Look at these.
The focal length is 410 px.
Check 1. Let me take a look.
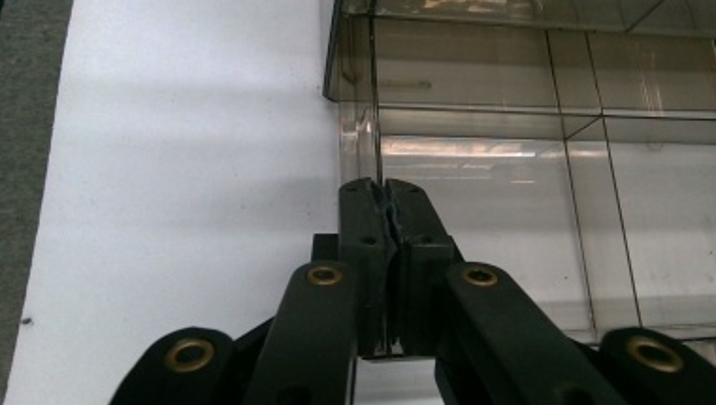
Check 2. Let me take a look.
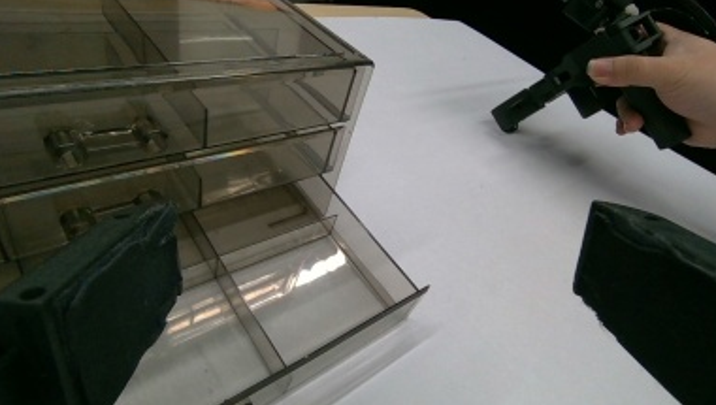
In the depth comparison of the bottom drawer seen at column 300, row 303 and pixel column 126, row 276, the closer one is pixel column 126, row 276.
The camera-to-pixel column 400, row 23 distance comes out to 59 cm.
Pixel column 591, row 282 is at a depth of 9 cm.
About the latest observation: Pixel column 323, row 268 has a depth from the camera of 23 cm.
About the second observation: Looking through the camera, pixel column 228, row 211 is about 23 cm away.
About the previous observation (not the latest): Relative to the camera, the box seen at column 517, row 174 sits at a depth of 14 cm.
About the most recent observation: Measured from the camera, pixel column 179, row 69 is 15 cm away.
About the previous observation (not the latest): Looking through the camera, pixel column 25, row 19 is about 85 cm away.
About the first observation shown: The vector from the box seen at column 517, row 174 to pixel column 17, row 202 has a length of 90 cm.
